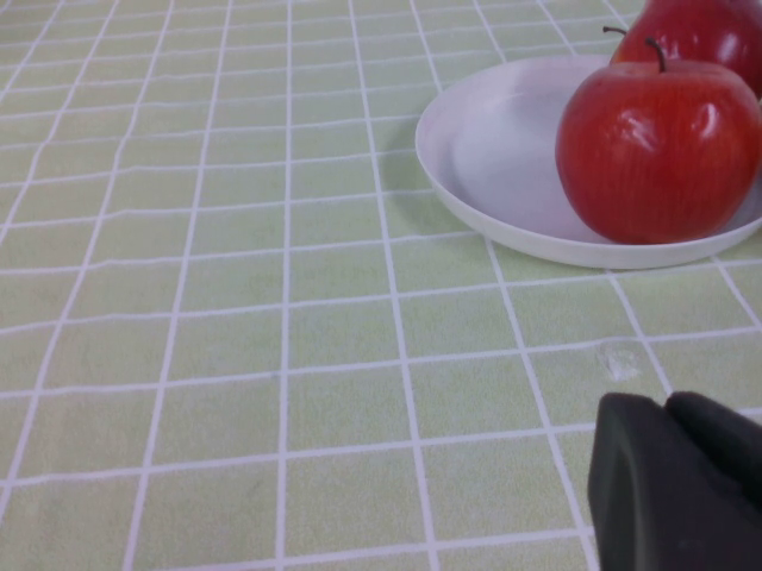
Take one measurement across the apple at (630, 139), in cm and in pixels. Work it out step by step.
Real span ≈ 8.0 cm
Opposite edges: (564, 113), (750, 186)
Apparent span = √((750 - 564)² + (186 - 113)²) = 200 px
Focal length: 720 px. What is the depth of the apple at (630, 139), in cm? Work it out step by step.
Depth = focal length × real span / apparent span = 720 × 8.0 / 200 = 28.8 cm
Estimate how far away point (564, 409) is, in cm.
26.6
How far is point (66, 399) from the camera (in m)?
0.284
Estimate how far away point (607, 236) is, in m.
0.318
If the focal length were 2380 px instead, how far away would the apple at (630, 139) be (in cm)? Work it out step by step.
Depth = focal length × real span / apparent span = 2380 × 8.0 / 200 = 95.2 cm
